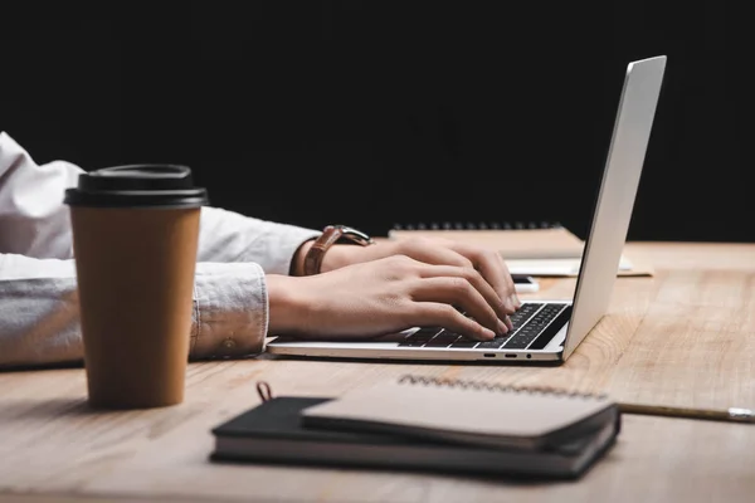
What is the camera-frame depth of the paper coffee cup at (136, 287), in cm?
103.7
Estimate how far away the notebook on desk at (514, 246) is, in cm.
204.5
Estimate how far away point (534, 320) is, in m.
1.289
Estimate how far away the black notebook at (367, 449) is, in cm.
91.4
